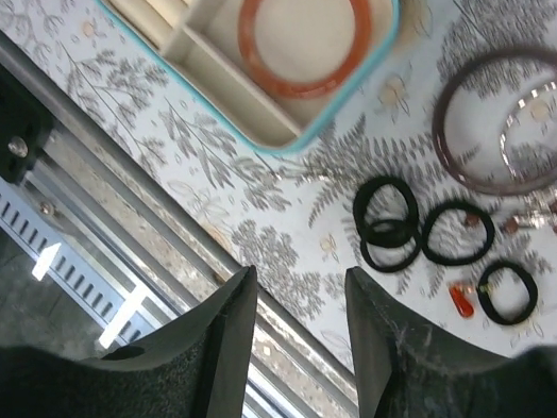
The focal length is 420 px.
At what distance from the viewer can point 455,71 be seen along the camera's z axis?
22.3 cm

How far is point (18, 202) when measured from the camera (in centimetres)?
35.3

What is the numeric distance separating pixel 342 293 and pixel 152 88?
188 millimetres

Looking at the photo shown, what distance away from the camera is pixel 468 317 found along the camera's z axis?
0.797 ft

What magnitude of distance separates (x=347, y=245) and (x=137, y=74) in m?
0.182

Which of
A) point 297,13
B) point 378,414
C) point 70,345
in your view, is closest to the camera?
point 378,414

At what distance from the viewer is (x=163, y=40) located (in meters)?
0.240

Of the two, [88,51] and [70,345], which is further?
[70,345]

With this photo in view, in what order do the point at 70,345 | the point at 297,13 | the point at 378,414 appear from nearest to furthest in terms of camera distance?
the point at 378,414 → the point at 297,13 → the point at 70,345

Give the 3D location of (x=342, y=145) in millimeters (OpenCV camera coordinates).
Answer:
(39, -39, 253)

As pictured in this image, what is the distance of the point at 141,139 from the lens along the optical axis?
301 millimetres

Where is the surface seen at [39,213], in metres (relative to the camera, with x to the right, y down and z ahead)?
(-0.193, 0.004, 0.347)

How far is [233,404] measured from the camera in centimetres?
9.9

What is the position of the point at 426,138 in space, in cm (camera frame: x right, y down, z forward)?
(8.5, -4.0, 23.6)

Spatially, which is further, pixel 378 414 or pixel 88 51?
pixel 88 51

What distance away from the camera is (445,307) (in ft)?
0.829

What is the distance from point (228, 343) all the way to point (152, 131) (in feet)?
0.767

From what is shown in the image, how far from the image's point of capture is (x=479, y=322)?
24.7 centimetres

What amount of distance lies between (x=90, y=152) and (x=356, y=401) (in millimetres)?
267

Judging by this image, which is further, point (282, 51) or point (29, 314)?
point (29, 314)

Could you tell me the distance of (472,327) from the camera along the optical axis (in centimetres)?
24.9

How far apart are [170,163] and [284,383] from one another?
0.593 feet

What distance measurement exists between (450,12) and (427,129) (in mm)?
62
